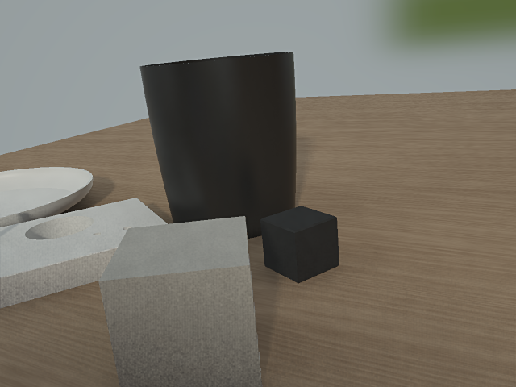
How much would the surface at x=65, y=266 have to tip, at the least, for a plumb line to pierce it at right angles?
89 deg
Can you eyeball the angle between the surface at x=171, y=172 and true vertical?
4 deg
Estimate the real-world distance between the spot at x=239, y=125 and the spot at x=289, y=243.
78 millimeters
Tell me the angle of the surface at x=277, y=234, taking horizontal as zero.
90 deg
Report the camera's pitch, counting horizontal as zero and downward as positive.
17 deg
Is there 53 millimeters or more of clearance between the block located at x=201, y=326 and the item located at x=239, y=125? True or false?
true
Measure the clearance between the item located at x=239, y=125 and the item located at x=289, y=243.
35 millimeters
